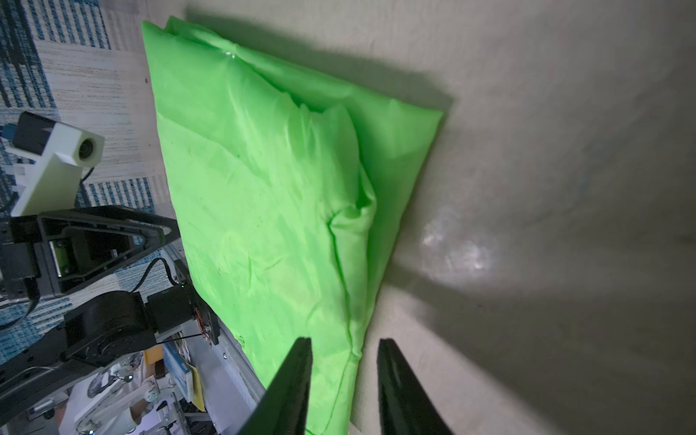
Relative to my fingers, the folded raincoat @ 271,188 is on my left.
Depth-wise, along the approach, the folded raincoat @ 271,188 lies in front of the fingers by 4 centimeters.
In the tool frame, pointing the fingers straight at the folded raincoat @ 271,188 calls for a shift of 3 centimeters to the left and 5 centimeters up.
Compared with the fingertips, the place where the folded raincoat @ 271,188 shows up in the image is higher.
